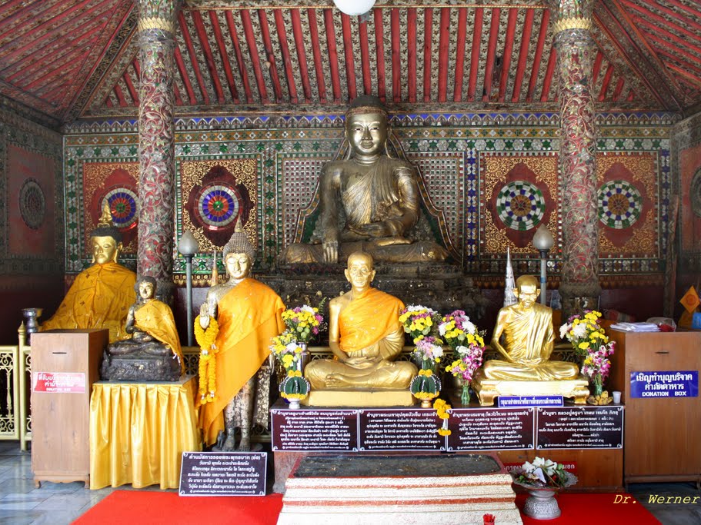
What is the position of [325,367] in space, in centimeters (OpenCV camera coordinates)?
(-22, 92, 526)

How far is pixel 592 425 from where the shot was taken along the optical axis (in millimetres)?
5013

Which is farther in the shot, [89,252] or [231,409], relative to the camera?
[89,252]

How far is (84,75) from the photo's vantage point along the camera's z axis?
9.33 m

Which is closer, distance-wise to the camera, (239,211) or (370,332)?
(370,332)

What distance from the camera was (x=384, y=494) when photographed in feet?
13.3

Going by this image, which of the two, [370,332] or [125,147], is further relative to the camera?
[125,147]

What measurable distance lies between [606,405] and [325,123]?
6542mm

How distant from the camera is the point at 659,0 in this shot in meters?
7.53

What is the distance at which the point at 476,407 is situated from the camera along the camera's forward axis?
198 inches

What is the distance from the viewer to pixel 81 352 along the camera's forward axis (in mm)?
5245

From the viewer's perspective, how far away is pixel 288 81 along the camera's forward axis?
31.7ft

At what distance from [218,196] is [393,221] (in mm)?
3080

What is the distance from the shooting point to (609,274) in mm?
9578

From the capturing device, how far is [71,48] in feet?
28.5

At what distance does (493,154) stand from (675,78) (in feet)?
9.37

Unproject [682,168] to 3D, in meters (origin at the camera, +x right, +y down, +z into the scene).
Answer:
(5.28, -1.49, 9.36)

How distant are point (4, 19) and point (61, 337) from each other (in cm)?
444

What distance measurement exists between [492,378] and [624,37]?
240 inches

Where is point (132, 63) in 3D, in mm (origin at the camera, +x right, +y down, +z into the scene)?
(-3419, -3132, 9517)

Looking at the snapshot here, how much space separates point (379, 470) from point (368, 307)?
5.47ft
